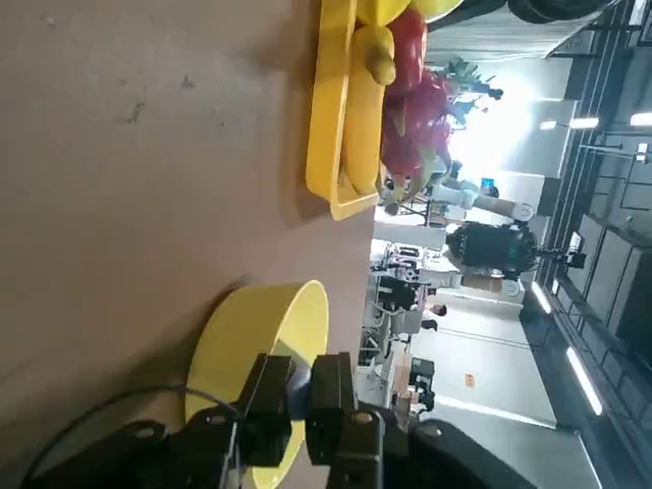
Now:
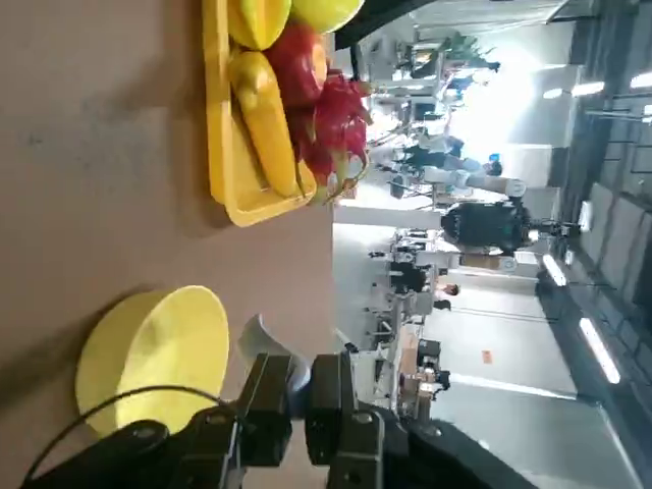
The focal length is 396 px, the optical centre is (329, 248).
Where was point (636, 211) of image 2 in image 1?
[624, 245]
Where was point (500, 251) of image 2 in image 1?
[502, 274]
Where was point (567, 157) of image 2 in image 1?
[559, 188]
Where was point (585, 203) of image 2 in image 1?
[575, 234]
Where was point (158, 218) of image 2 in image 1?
[267, 199]
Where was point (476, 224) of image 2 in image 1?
[482, 245]
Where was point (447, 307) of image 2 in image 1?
[434, 327]
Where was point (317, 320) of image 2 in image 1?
[352, 331]
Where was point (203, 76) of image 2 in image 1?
[314, 48]
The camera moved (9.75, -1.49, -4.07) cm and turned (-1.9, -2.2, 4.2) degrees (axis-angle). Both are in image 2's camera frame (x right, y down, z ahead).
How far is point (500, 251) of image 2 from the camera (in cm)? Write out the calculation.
Same point in image 1: (502, 274)
Lens distortion: small
With the camera's turn undone = (502, 274) rotated by (1.9, 2.2, -4.2) degrees = (521, 248)
Parallax in x = 521 − 500 = 21 px
Pixels from centre = 521 − 329 = 192 px
Depth = (focal length × move right − pixels from centre × move ahead) / parallax = (396 × 9.75 − 192 × (-4.07)) / 21 = (3861 − (-781.44)) / 21 = 4642.44 / 21 = 221.1 cm
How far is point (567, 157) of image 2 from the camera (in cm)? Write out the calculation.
Same point in image 1: (559, 188)
Lens distortion: small
With the camera's turn undone = (559, 188) rotated by (1.9, 2.2, -4.2) degrees = (576, 155)
Parallax in x = 576 − 567 = 9 px, too small to triangulate
Estimated depth ≈ 563.0 cm
